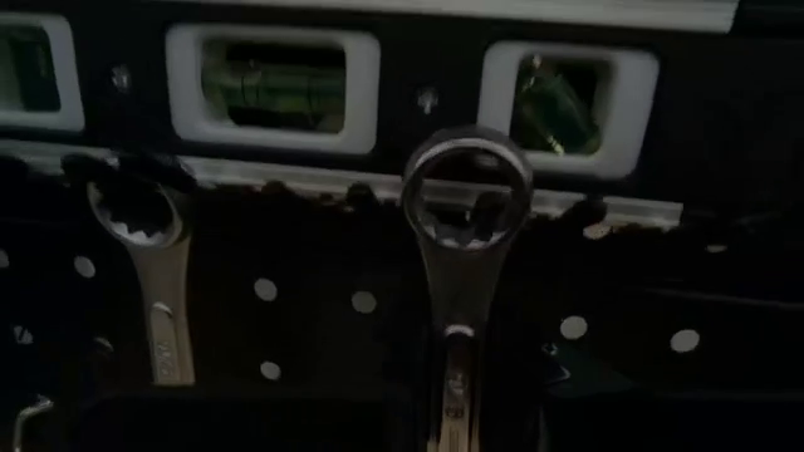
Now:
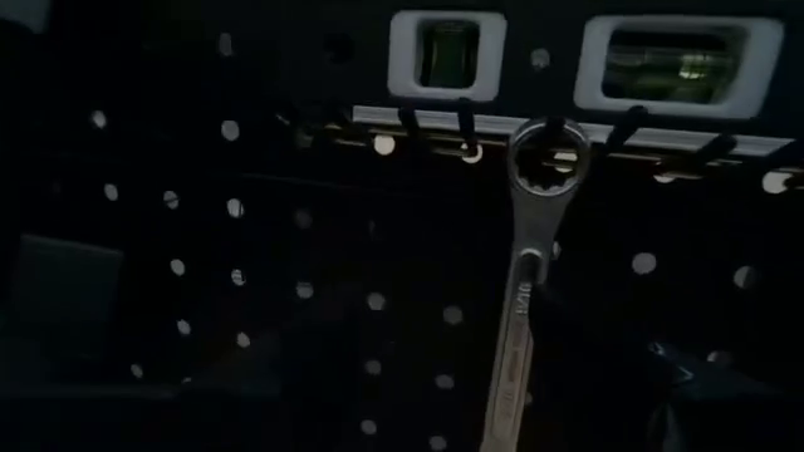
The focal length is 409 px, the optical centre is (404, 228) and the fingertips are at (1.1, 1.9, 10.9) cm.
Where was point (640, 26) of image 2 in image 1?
[231, 37]
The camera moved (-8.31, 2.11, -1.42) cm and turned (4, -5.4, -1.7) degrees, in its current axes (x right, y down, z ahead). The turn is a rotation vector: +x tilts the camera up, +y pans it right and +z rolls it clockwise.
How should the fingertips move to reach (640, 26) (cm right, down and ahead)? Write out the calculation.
Same point in image 1: (231, 37)
Lens distortion: small
Corrected for the turn = (231, 37) rotated by (-4, 5.4, 1.7) degrees = (284, 72)
Parallax in x = 284 − 640 = -356 px
Pixels from centre = 284 − 404 = -120 px
Depth = (focal length × move right − pixels from centre × move ahead) ÷ parallax = (409 × (-8.31) − (-120) × (-1.42)) ÷ (-356) = (-3398.79 − 170.4) ÷ (-356) = -3569.19 ÷ (-356) = 10.0 cm
Right of the camera = (x − centre x) × depth ÷ focal length = (640 − 404) × 10.0 ÷ 409 = 5.8 cm
Down from the camera = (y − centre y) × depth ÷ focal length = (26 − 228) × 10.0 ÷ 409 = -4.9 cm
Offset = (right, down, depth) − fingertips = (5.8, -4.9, 10.0) − (1.1, 1.9, 10.9) = (4.7, -6.8, -0.9) cm
Is that point where the fingertips would close? no
